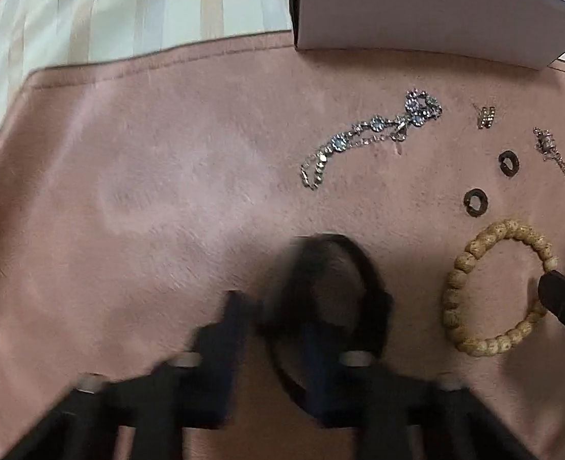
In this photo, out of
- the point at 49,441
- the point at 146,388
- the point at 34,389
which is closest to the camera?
the point at 49,441

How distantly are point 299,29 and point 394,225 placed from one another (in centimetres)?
9.8

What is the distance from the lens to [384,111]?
135 millimetres

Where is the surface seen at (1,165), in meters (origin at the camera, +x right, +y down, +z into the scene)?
(-0.152, -0.033, 0.115)

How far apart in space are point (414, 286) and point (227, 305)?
81 millimetres

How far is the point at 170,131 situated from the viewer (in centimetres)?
13.4

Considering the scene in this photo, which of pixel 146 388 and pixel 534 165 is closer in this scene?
pixel 146 388

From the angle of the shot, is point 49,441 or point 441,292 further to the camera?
point 441,292

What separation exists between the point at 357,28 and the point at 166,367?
154 mm

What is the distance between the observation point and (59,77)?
0.124 m

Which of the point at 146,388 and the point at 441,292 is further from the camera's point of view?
the point at 441,292

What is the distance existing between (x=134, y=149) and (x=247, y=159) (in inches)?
2.17

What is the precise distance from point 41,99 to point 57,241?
78mm

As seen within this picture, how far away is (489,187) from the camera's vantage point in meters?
0.132

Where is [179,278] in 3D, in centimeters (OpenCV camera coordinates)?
(-4.4, 2.1, 12.9)

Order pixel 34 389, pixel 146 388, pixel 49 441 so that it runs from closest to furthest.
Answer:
pixel 49 441, pixel 146 388, pixel 34 389

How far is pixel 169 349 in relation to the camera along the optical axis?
0.415ft

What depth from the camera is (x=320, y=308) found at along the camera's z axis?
124mm

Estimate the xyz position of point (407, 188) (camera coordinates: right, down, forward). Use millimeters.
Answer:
(56, -18, 132)

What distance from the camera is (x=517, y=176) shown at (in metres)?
0.133

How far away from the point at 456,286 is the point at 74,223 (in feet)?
0.606

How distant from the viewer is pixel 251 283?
12.9 cm

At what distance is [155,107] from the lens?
0.134 metres
